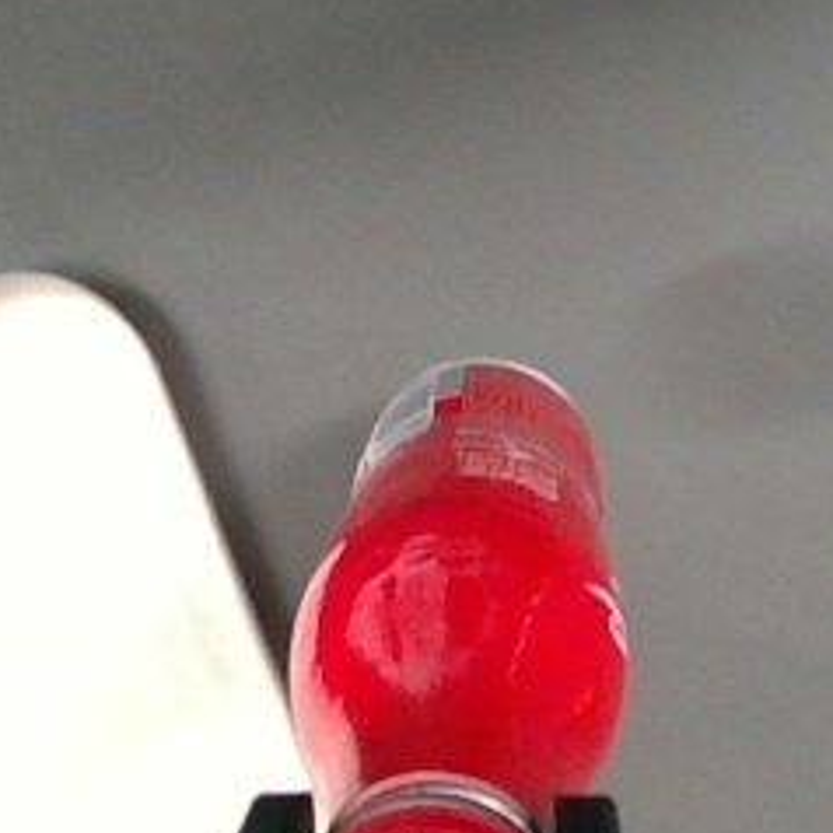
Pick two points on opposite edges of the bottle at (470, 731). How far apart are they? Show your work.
Actual span: about 4.2 cm
Edges: (299, 731), (614, 731)
Apparent span = 614 - 299 = 315 px
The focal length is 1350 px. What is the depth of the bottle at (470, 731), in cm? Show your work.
Depth = focal length * actual span / apparent span = 1350 * 4.2 / 315 = 18.0 cm
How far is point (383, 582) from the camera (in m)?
0.186
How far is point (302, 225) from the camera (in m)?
0.408
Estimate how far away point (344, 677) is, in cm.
17.5
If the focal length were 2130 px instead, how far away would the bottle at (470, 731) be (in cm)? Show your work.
Depth = focal length * actual span / apparent span = 2130 * 4.2 / 315 = 28.4 cm
